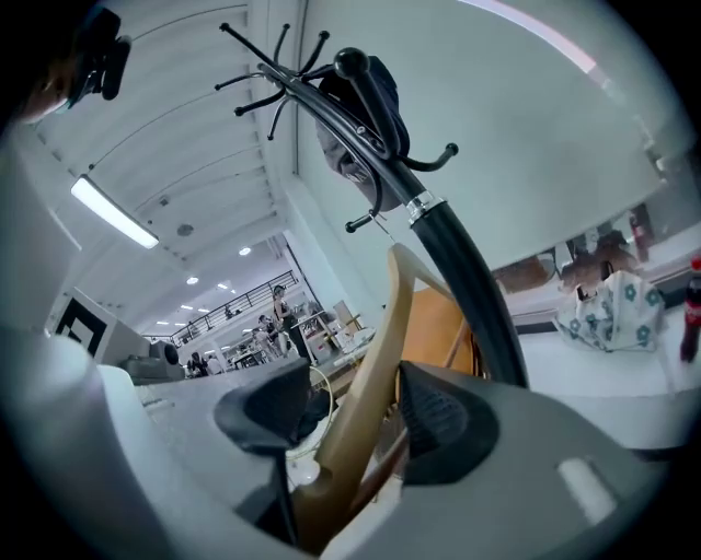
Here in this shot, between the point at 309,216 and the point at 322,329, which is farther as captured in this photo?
the point at 322,329

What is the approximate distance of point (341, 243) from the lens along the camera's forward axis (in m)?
1.664

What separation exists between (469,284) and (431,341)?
41.9 centimetres

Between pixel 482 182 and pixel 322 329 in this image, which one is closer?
pixel 482 182

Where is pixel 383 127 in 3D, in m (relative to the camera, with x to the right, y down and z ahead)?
(0.035, -0.168, 0.142)

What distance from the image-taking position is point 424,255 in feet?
2.634

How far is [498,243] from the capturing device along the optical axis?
469 mm

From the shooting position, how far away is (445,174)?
0.531 m

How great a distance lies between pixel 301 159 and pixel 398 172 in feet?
6.195

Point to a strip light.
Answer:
[115, 213]

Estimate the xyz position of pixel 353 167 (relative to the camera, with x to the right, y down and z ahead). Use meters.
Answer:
(0.003, -0.199, 0.261)

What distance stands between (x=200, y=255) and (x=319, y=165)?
8.464 ft

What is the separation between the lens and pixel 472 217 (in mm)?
517

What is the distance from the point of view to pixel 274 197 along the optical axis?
2.200m

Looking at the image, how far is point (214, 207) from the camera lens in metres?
1.778

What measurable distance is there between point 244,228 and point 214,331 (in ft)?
14.878

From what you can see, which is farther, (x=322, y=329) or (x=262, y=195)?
(x=322, y=329)

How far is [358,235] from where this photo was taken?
1296 millimetres
